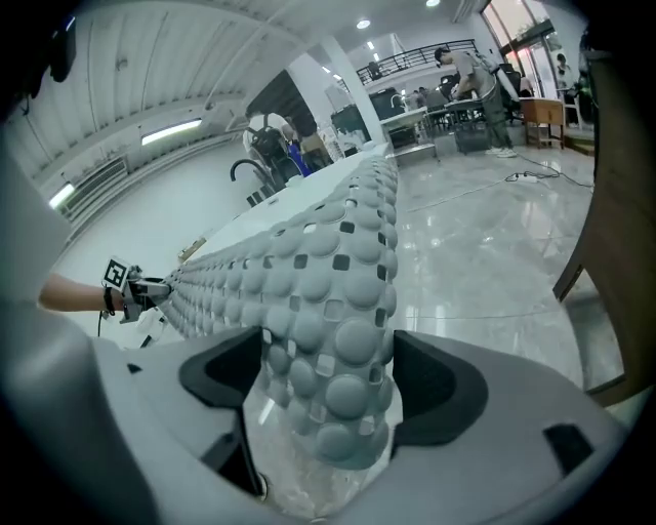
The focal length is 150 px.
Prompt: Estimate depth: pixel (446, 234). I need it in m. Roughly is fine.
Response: ~0.77 m.

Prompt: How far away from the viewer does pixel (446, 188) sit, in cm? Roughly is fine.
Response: ~112 cm.

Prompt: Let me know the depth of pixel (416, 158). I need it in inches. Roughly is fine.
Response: ~85 in.

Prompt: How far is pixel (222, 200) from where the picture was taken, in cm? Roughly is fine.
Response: ~331 cm.

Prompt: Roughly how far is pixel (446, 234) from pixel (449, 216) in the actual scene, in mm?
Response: ~198 mm.

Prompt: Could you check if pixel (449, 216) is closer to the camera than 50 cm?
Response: No.

